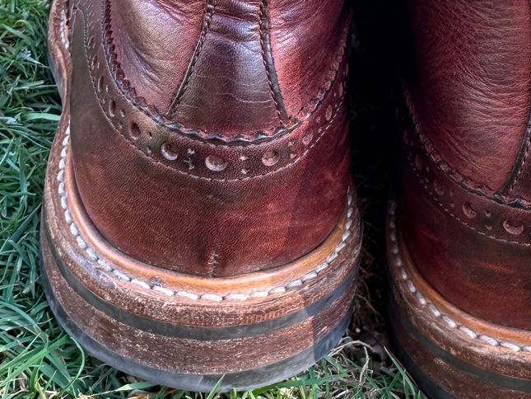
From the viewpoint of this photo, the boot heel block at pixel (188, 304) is 315mm away.
